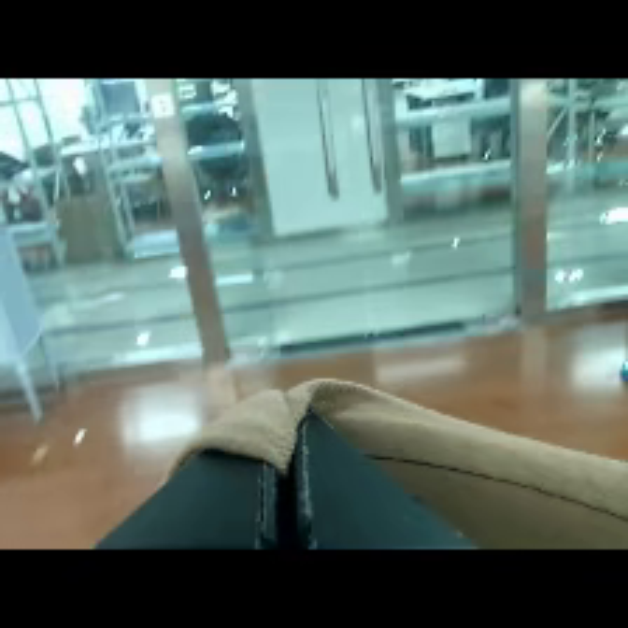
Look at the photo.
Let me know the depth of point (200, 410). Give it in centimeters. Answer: About 142.4 centimeters.
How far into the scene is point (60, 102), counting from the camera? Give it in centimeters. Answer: About 142.5 centimeters.
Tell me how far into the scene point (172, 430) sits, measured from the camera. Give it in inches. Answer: About 54.0 inches.
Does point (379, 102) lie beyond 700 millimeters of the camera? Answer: Yes.
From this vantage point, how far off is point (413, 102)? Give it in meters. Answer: About 1.445 meters.
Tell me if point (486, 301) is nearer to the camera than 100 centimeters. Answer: No.
